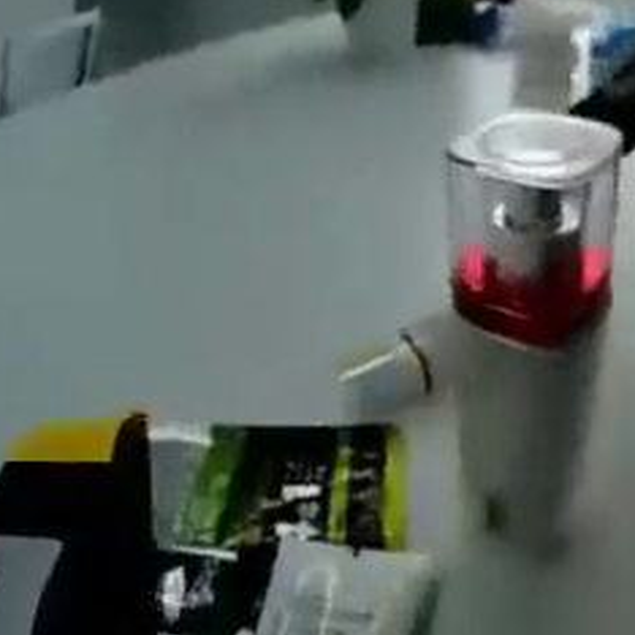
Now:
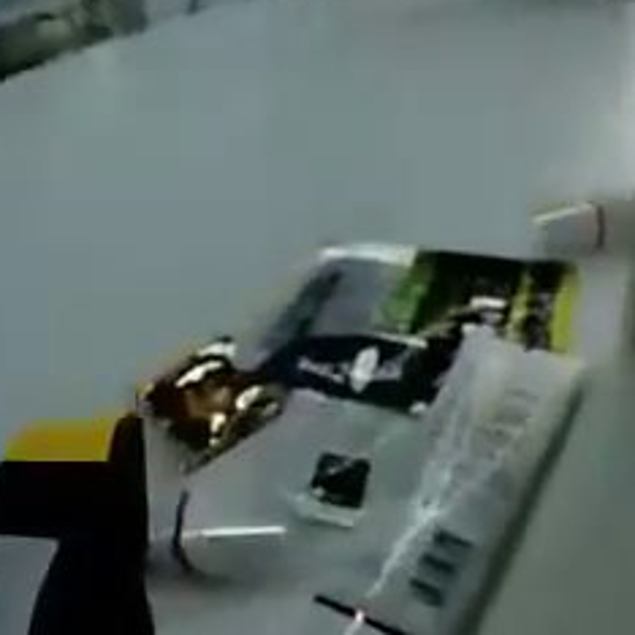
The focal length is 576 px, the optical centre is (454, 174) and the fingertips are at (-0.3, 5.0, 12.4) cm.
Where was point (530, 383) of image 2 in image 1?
[362, 599]
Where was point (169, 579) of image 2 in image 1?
out of view
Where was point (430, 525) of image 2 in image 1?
out of view
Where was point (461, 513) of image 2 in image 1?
out of view
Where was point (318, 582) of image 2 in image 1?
out of view
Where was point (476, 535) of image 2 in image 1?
out of view
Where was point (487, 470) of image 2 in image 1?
out of view
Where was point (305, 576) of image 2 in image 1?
out of view
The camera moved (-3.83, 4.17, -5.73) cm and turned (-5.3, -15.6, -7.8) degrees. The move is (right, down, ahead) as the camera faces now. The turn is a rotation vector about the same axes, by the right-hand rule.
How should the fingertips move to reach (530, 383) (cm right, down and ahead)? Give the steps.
Same point in image 1: (362, 599)
Lens distortion: too large to triangulate
Depth ≈ 23.6 cm
Right of the camera ≈ 3.3 cm
Down from the camera ≈ 9.1 cm
Offset = (right, down, depth) - fingertips = (3.3, 9.1, 23.6) - (-0.3, 5.0, 12.4) = (3.6, 4.1, 11.2) cm
Between the fingers? no
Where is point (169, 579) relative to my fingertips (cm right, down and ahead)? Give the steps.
Same point in image 1: out of view, so can't triangulate
Depth ≈ 15.1 cm
Right of the camera ≈ -10.4 cm
Down from the camera ≈ 14.7 cm
Offset = (right, down, depth) - fingertips = (-10.4, 14.7, 15.1) - (-0.3, 5.0, 12.4) = (-10.1, 9.7, 2.7) cm
Between the fingers? no
